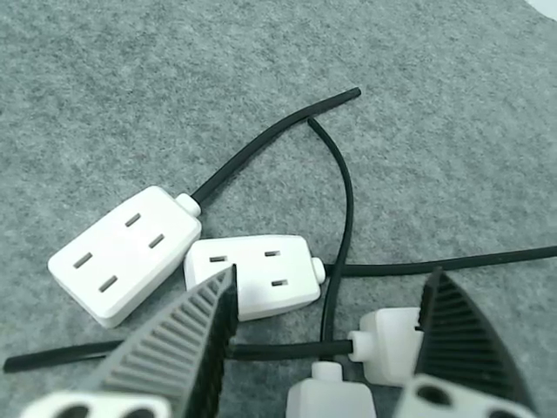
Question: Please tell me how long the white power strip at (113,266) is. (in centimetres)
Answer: That's around 5.7 cm.

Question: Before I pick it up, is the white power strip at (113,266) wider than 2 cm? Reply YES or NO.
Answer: YES

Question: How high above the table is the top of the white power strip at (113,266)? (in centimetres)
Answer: It reaches 2.0 cm.

